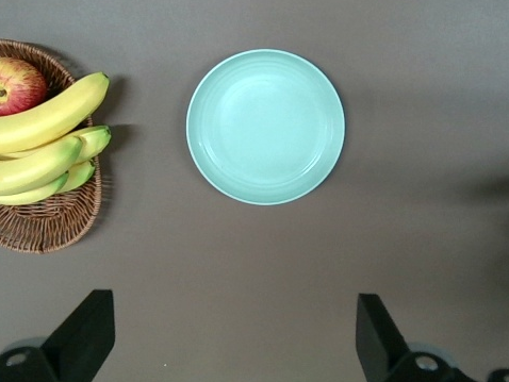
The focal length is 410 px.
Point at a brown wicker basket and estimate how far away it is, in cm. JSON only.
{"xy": [39, 228], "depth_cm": 57.1}
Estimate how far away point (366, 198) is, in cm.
56.6
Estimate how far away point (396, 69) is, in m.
0.522
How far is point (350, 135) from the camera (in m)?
0.544
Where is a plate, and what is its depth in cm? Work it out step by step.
Pixel: (264, 123)
Endpoints: (186, 127), (344, 127)
Apparent span = 344 − 186 = 158 px
Physical span ≈ 20.0 cm
Depth = focal length × physical span ÷ apparent span = 410 × 20.0 ÷ 158 = 51.9 cm
